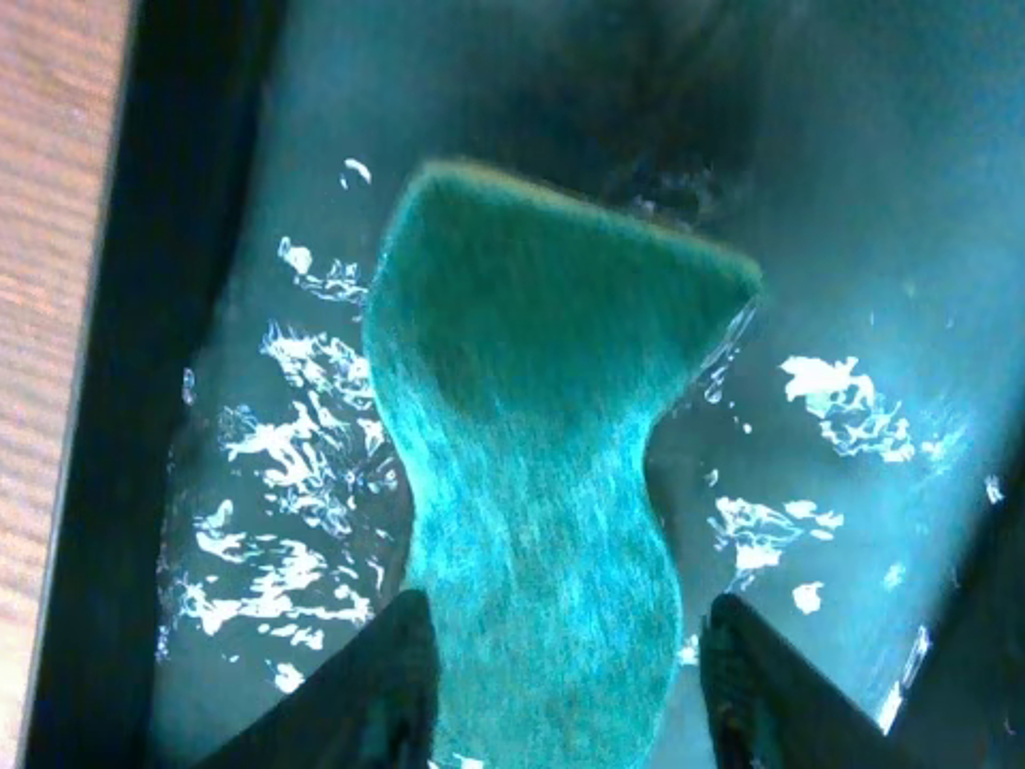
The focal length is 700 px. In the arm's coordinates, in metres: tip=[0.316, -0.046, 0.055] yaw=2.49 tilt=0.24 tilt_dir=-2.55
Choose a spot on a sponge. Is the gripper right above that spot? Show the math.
Sponge: pixel (543, 468)
Where the gripper would land: (551, 538)
Offset right in the image ≈ -0.001 m
Offset up in the image ≈ 0.013 m
Image right, in the arm's axes = (cos(yaw), sin(yaw)) = (cos(2.49), sin(2.49)) = (-0.795, 0.606)
Image up, in the arm's axes = (-sin(yaw), cos(yaw)) = (-0.606, -0.795)
Move = offset right * image right + offset up * image up = -0.001 * (-0.795, 0.606) + 0.013 * (-0.606, -0.795) = (-0.007, -0.011) m
Target = tip + move = (0.316, -0.046) + (-0.007, -0.011) = (0.309, -0.057) m
Length of the move = sqrt((-0.007)^2 + (-0.011)^2) = 0.013 m
Lined up (within 0.02 m)? 0.013 < 0.02, so yes
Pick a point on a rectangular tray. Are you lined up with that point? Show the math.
Rectangular tray: pixel (949, 257)
Where the gripper would land: (551, 538)
Offset right in the image ≈ 0.086 m
Offset up in the image ≈ 0.049 m
Image right, in the arm's axes = (cos(yaw), sin(yaw)) = (cos(2.49), sin(2.49)) = (-0.795, 0.606)
Image up, in the arm's axes = (-sin(yaw), cos(yaw)) = (-0.606, -0.795)
Move = offset right * image right + offset up * image up = 0.086 * (-0.795, 0.606) + 0.049 * (-0.606, -0.795) = (-0.098, 0.013) m
Target = tip + move = (0.316, -0.046) + (-0.098, 0.013) = (0.218, -0.033) m
Length of the move = sqrt((-0.098)^2 + 0.013^2) = 0.099 m
Lined up (within 0.02 m)? 0.099 >= 0.02, so no
